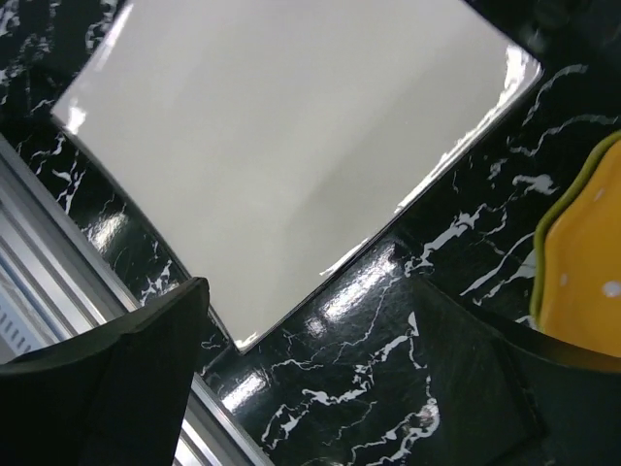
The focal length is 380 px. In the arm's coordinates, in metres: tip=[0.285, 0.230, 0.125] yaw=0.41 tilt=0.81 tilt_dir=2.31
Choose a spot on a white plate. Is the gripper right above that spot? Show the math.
White plate: pixel (270, 130)
Going straight down, the gripper lands at: (346, 260)
Error right in the image ≈ -0.043 m
Error up in the image ≈ 0.071 m
Image right, in the arm's axes = (cos(yaw), sin(yaw)) = (cos(0.41), sin(0.41)) = (0.917, 0.399)
Image up, in the arm's axes = (-sin(yaw), cos(yaw)) = (-0.399, 0.917)
Move = error right * image right + error up * image up = -0.043 * (0.917, 0.399) + 0.071 * (-0.399, 0.917) = (-0.068, 0.048) m
Goal = tip + move = (0.285, 0.230) + (-0.068, 0.048) = (0.217, 0.278) m
Length of the move = sqrt((-0.068)^2 + 0.048^2) = 0.083 m
Lined up (within 0.02 m)? 0.083 >= 0.02, so no
